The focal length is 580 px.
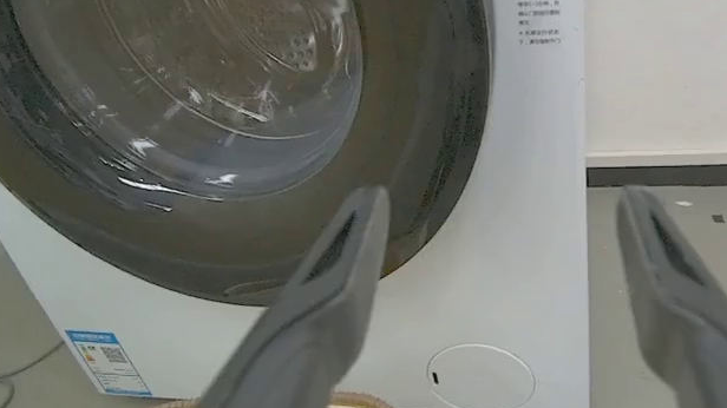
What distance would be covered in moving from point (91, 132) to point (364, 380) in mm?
364

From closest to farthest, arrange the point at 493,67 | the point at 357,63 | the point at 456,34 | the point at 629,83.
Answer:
the point at 456,34
the point at 493,67
the point at 357,63
the point at 629,83

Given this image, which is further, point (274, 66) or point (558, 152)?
point (274, 66)

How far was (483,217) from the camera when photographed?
49.1cm

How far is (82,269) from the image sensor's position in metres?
0.69

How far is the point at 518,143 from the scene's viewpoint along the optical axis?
43.9 centimetres

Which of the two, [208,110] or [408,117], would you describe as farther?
[208,110]

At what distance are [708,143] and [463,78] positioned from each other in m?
0.74

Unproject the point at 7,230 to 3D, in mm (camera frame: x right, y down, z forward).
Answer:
(-363, 26, 685)

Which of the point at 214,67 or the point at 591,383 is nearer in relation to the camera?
the point at 214,67

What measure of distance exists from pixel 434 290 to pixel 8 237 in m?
0.46

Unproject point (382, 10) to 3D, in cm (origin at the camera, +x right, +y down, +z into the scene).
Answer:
(1.3, -13.1, 39.1)

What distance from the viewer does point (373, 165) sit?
0.47 m

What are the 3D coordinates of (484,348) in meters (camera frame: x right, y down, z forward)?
(0.121, 0.146, 0.579)

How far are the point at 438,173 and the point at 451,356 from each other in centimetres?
24.9

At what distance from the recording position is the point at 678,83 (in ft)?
2.82

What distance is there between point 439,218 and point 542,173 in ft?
0.30

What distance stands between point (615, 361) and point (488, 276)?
0.29 metres

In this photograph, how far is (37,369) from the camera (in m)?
0.95

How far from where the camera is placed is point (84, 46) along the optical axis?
561mm

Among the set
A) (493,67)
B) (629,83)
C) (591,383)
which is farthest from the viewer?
(629,83)

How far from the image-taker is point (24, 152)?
22.71 inches

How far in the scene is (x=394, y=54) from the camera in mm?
404
